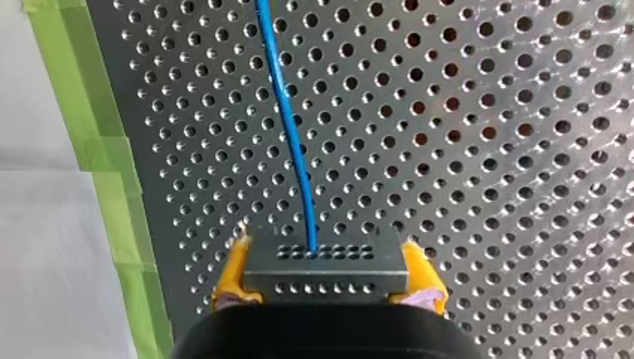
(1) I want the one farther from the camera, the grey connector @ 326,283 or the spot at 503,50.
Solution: the spot at 503,50
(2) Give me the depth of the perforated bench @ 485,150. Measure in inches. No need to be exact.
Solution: ~11 in
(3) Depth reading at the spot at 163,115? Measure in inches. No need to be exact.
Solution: ~13 in
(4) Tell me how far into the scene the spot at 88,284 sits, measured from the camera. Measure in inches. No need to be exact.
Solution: ~16 in
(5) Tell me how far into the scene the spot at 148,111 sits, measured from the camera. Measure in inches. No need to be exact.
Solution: ~13 in
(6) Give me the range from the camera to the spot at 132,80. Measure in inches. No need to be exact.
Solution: ~13 in
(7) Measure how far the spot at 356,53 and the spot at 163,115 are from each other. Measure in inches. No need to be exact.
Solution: ~6 in
